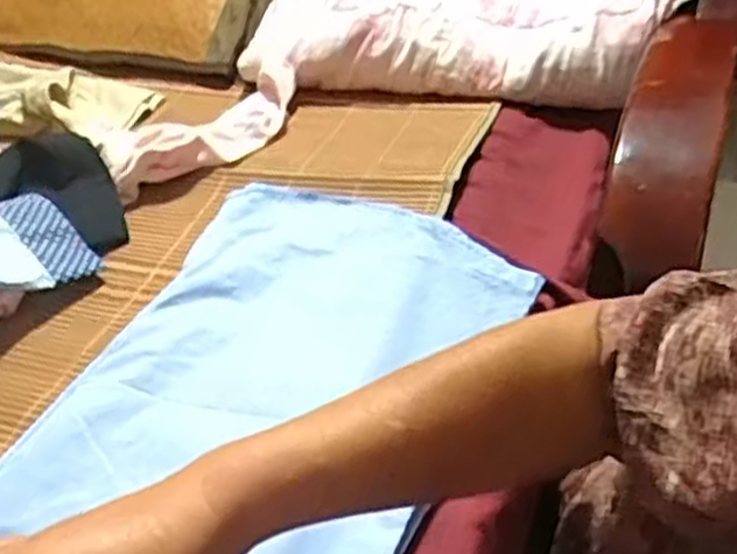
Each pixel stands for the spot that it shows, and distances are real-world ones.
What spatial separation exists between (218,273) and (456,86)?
341mm

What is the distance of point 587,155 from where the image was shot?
2.724ft

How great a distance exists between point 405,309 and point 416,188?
0.142m

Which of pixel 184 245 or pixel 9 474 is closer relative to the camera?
pixel 9 474

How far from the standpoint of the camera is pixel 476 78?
0.879 meters

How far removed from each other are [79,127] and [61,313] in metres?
0.271

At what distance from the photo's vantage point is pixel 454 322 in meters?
0.641

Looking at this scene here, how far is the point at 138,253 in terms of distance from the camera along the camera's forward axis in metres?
0.778

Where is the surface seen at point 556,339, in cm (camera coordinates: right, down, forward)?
(9.0, 3.0, 42.5)

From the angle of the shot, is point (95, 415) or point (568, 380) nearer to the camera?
point (568, 380)

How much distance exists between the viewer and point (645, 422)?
379mm

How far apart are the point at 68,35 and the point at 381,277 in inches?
25.09

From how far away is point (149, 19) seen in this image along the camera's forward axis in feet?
3.432

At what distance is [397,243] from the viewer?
70.1cm

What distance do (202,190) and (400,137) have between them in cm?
19.3

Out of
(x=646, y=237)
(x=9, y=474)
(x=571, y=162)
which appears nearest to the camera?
(x=9, y=474)

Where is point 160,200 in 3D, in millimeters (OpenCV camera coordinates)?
(-197, -73, 837)

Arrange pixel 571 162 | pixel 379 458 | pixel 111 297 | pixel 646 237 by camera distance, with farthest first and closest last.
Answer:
pixel 571 162, pixel 111 297, pixel 646 237, pixel 379 458

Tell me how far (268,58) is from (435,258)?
369mm

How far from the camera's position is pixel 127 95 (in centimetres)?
97.9

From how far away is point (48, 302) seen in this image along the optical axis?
0.717 metres

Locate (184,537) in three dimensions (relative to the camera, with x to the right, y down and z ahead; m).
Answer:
(-0.078, 0.110, 0.376)

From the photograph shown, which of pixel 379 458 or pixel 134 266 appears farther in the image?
pixel 134 266
